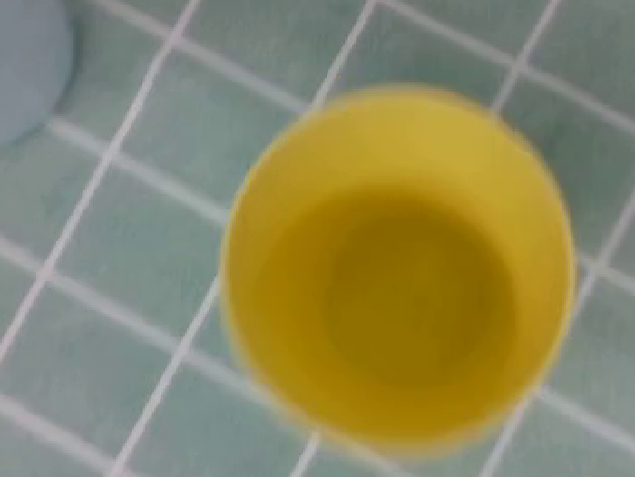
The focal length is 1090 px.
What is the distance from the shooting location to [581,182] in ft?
1.095

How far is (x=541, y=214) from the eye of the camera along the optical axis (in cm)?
25.8

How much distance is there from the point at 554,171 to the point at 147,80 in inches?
5.05

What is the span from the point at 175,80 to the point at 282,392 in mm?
135

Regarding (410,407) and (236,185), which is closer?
(410,407)

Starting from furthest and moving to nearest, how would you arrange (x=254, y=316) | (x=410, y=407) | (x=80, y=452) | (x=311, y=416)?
(x=80, y=452)
(x=410, y=407)
(x=254, y=316)
(x=311, y=416)

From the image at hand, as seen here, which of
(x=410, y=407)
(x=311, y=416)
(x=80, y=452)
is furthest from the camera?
(x=80, y=452)

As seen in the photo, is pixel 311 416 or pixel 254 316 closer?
pixel 311 416

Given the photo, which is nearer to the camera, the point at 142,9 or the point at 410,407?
the point at 410,407

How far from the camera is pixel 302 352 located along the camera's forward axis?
307 millimetres

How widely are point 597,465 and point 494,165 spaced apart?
0.346ft

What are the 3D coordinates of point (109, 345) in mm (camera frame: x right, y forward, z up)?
(-64, 335, -33)

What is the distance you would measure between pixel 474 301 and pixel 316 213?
0.057 meters

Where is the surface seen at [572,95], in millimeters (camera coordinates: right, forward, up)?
(78, 339, 43)

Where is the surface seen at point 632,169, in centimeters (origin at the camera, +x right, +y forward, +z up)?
(9.5, 33.4, 2.1)

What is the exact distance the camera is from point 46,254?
341 millimetres

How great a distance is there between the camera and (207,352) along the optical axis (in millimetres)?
332

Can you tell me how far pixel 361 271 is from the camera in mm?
329

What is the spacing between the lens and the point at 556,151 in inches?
13.22

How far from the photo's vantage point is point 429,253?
0.327 m

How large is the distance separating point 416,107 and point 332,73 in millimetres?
93

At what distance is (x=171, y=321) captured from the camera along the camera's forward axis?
1.097ft
